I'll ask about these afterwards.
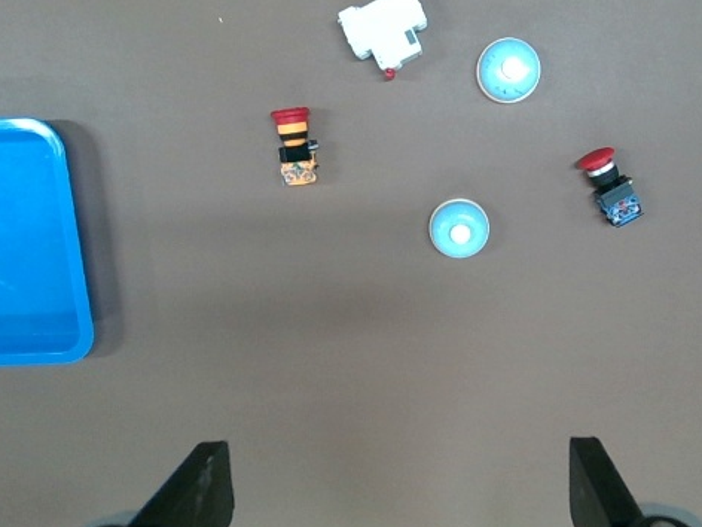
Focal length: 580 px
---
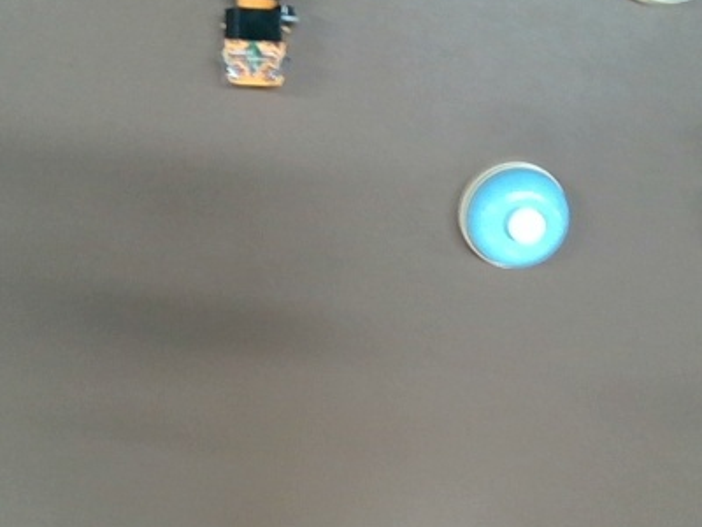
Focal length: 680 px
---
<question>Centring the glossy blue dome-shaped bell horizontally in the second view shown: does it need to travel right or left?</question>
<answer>left</answer>
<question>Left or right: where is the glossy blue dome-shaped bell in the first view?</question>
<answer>right</answer>
